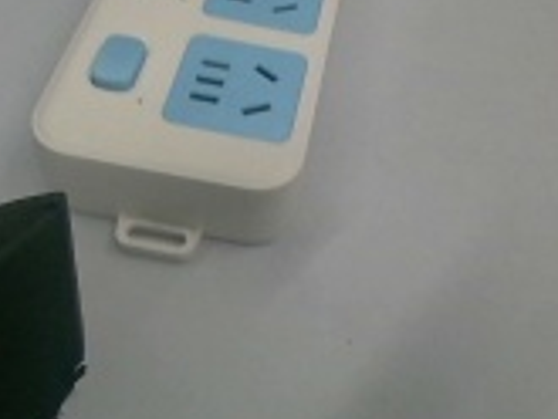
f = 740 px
The distance from the camera to the spot at pixel (431, 386) comes out to 19.0 centimeters.
Of the two, the spot at pixel (157, 190) and the spot at pixel (397, 55), the farther is the spot at pixel (397, 55).
The Euclidean distance from the spot at pixel (157, 190) to the spot at pixel (431, 386) measures 8.7 centimeters.
The camera sees the spot at pixel (275, 265) at a depth of 20.7 centimeters.
